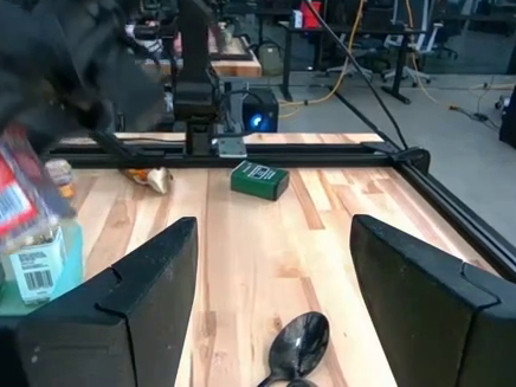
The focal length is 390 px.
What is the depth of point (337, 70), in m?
4.891
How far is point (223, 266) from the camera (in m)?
0.467
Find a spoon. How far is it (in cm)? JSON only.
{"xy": [298, 342], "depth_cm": 34.6}
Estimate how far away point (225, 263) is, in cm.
47.4
